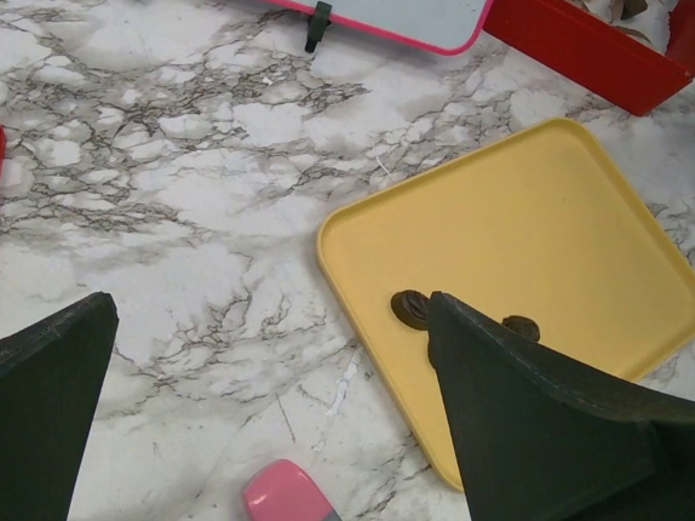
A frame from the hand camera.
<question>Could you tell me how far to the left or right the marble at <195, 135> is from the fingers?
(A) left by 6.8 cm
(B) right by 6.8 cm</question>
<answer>(A) left by 6.8 cm</answer>
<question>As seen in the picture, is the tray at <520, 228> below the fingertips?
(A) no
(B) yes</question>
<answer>(A) no</answer>
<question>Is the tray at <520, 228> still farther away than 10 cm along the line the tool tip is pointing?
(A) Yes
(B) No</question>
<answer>(A) Yes</answer>
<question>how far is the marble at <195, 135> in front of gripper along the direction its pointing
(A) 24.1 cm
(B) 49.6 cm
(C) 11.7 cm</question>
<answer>(A) 24.1 cm</answer>
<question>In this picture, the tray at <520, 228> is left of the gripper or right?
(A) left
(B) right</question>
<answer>(B) right</answer>
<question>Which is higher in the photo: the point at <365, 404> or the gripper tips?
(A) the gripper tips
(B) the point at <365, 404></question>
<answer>(A) the gripper tips</answer>
